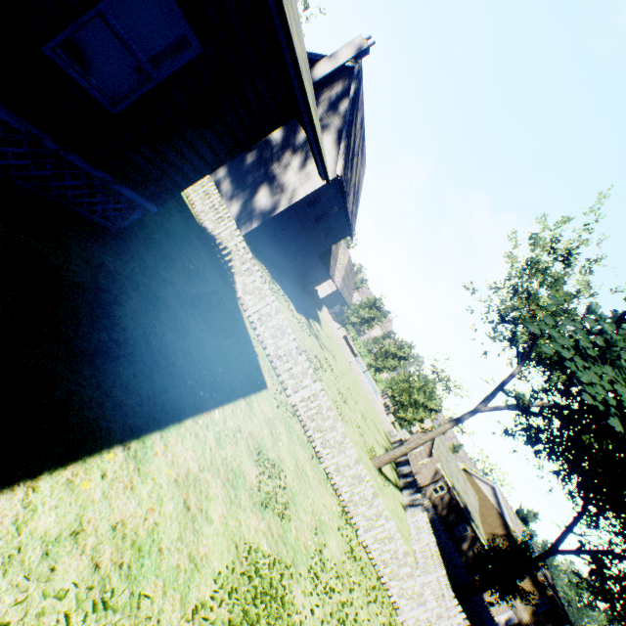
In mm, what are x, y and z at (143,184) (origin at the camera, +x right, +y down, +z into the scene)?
(-3228, -2446, 5953)

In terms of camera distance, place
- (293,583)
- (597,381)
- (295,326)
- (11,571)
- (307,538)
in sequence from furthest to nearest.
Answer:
(295,326)
(597,381)
(307,538)
(293,583)
(11,571)

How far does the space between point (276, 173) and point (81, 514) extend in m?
19.2

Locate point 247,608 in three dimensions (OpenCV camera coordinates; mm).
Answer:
(-960, 4365, 4617)

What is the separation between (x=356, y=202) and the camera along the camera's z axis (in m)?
26.9

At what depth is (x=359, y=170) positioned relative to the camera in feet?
83.4

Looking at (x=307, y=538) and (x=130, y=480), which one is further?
(x=307, y=538)

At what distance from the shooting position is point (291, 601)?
5523 mm

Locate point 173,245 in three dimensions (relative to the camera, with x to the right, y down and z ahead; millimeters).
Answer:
(-4098, -1999, 9203)

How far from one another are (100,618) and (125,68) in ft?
31.4

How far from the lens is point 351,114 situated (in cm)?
1825

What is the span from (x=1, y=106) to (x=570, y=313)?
20934 millimetres

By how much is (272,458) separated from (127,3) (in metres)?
11.3

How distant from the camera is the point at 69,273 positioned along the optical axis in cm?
496

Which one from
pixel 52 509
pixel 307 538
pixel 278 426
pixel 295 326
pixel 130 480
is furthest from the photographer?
pixel 295 326

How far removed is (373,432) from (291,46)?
87.0 feet

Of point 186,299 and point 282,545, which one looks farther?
point 186,299

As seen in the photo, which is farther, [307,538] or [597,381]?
[597,381]

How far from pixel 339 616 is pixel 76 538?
6293mm

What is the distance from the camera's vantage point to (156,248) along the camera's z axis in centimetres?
811

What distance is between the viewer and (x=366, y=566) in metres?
9.56

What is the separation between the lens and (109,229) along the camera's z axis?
6.59 metres

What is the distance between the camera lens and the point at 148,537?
3.85m
